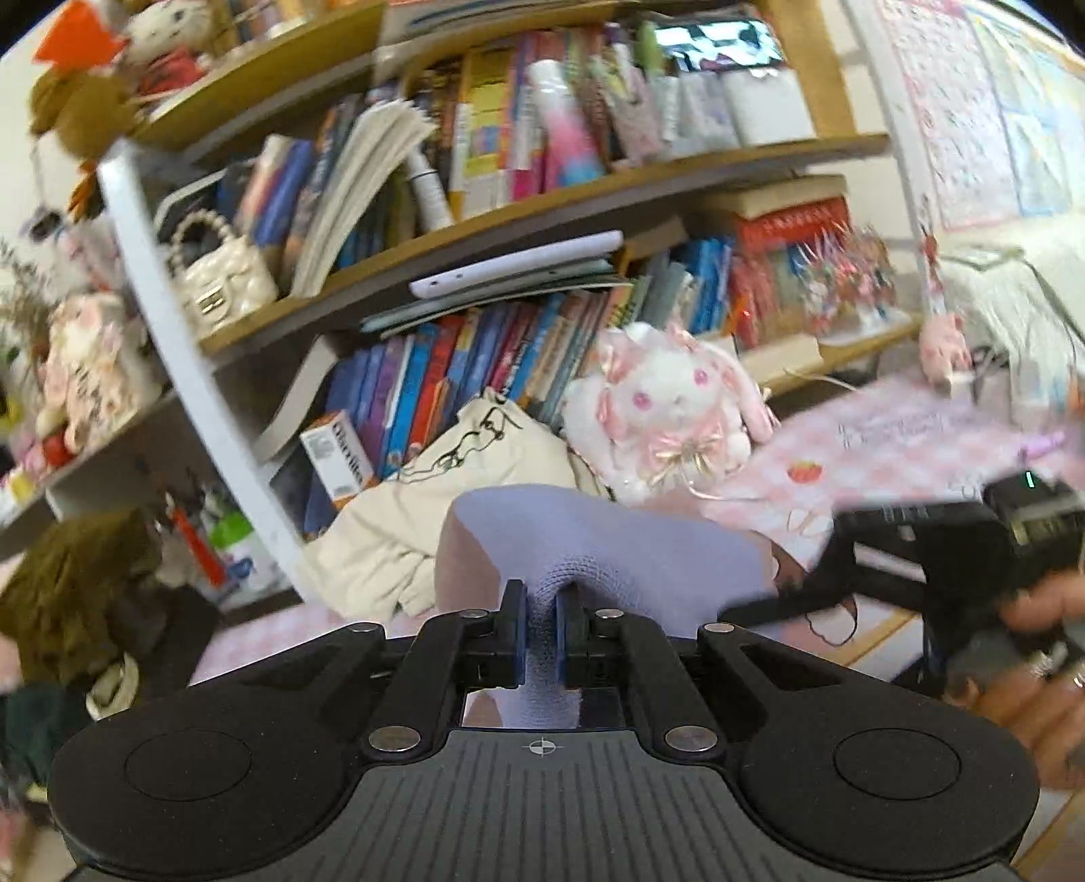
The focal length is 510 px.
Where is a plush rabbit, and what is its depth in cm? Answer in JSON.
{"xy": [669, 422], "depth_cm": 47.5}
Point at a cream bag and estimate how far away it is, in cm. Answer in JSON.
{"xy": [432, 501], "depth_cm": 53.7}
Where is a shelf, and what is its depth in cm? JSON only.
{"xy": [517, 211], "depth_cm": 46.2}
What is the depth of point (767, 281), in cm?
58.4
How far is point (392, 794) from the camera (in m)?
0.048
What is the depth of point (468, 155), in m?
0.494
